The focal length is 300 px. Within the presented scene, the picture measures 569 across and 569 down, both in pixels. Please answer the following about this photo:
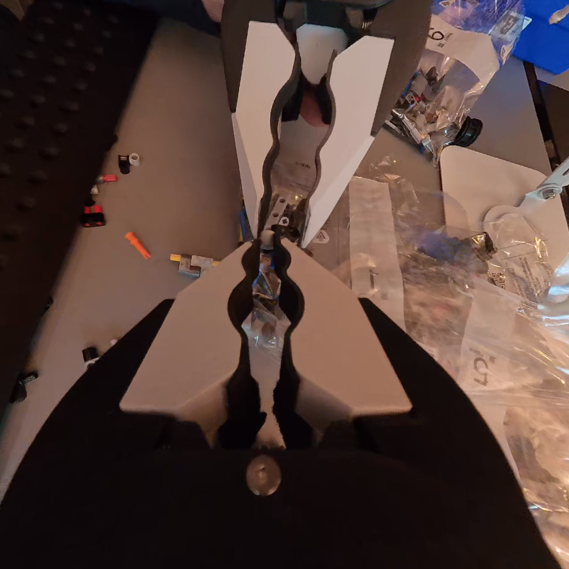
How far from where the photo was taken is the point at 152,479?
1.94 inches

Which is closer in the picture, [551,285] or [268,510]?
[268,510]

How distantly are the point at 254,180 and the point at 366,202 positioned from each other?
16.7cm

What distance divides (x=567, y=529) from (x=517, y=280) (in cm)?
18.9

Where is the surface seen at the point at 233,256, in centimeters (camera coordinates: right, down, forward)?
(-2.0, -1.1, 11.4)

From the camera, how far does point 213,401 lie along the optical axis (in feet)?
0.22

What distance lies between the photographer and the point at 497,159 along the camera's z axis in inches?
14.59

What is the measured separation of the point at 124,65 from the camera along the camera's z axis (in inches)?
9.56

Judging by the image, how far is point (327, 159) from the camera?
0.471ft

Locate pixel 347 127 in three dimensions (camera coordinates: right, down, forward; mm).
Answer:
(29, -75, 140)

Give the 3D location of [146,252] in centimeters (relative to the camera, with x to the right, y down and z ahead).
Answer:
(-10.7, -2.6, 22.1)

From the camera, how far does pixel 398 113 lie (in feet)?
1.06

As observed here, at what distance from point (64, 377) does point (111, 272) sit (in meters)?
0.07

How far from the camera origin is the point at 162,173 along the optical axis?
9.68 inches

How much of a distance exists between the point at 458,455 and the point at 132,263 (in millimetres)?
224

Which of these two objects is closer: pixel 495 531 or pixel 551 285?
pixel 495 531

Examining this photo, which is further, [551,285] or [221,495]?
[551,285]

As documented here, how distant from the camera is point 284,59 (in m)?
0.14

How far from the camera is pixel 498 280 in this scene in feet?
0.94

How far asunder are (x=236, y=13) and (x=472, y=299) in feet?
0.86

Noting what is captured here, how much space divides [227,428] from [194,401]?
0.518 feet
